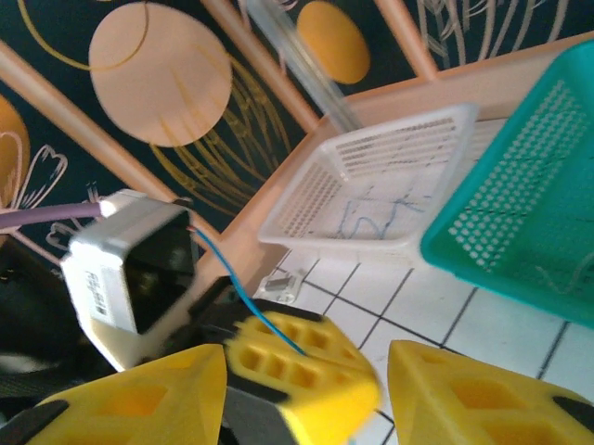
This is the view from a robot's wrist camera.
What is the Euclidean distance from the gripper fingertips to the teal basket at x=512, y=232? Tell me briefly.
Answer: 42.4 cm away.
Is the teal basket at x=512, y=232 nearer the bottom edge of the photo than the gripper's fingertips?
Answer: No.
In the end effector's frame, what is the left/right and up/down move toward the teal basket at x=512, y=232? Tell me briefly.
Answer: Move 25.3 cm right and 12.6 cm down.
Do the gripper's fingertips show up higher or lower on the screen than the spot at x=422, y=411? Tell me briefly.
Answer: The gripper's fingertips are higher in the shot.
